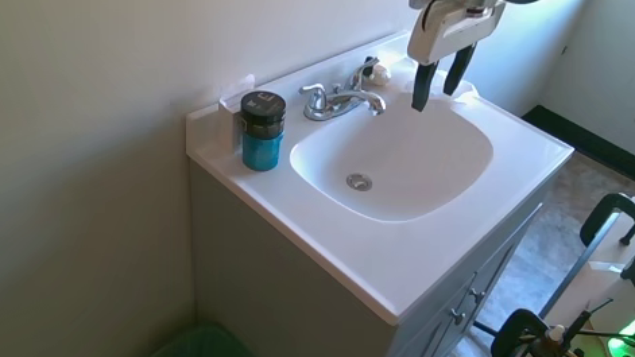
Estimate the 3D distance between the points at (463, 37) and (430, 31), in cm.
9.0
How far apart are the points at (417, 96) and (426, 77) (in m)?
0.042
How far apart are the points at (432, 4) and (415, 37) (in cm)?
4.7
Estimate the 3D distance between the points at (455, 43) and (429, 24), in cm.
7.8
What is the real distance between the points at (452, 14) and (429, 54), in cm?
5.9
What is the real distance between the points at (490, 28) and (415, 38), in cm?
17.4
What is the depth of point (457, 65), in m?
0.842
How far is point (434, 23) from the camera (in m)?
0.689
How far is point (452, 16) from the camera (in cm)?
70.2
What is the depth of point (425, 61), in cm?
71.9
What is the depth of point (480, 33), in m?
0.797
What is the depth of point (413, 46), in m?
0.719
